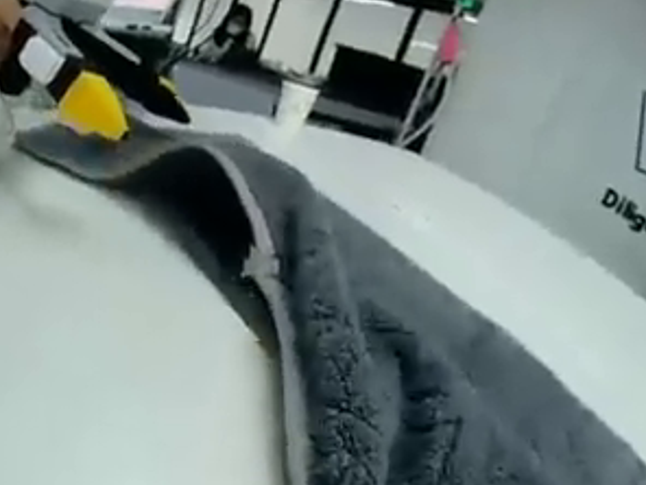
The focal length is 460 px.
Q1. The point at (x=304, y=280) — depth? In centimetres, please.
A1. From the viewpoint of this photo, the point at (x=304, y=280) is 20.7 centimetres away.

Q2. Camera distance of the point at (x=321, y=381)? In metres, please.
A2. The estimated depth of the point at (x=321, y=381) from the camera is 0.160 metres.

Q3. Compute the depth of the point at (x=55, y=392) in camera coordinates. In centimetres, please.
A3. The depth of the point at (x=55, y=392) is 13.7 centimetres.

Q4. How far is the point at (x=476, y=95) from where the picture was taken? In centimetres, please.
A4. From the viewpoint of this photo, the point at (x=476, y=95) is 270.5 centimetres away.

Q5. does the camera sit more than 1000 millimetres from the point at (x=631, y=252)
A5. Yes

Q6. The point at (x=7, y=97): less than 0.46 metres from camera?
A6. Yes

